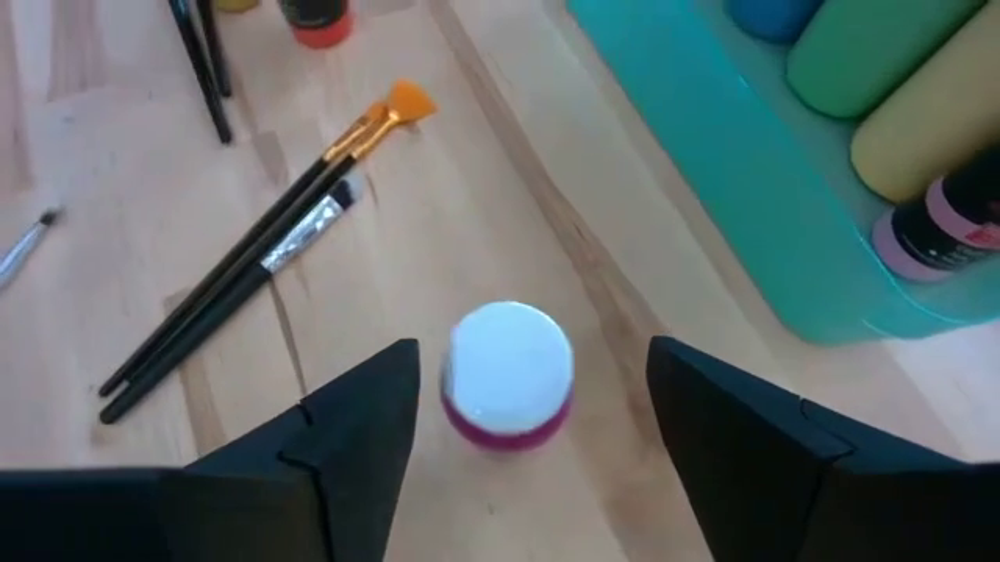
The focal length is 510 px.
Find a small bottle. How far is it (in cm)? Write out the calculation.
Location: (508, 358)
Edges: (441, 376), (572, 376)
Size in pixels = 572 - 441 = 131 px
Physical size ≈ 2.6 cm
Depth = focal length · physical size / size in pixels = 510 · 2.6 / 131 = 10.1 cm
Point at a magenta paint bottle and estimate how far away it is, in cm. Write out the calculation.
Location: (935, 234)
Edges: (930, 186), (977, 260)
Size in pixels = √((977 - 930)² + (260 - 186)²) = 88 px
Physical size ≈ 3.1 cm
Depth = focal length · physical size / size in pixels = 510 · 3.1 / 88 = 18.0 cm
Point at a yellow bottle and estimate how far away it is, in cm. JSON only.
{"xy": [925, 131], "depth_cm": 19.0}
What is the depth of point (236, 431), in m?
0.189
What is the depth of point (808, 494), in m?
0.062
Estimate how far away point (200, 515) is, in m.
0.037
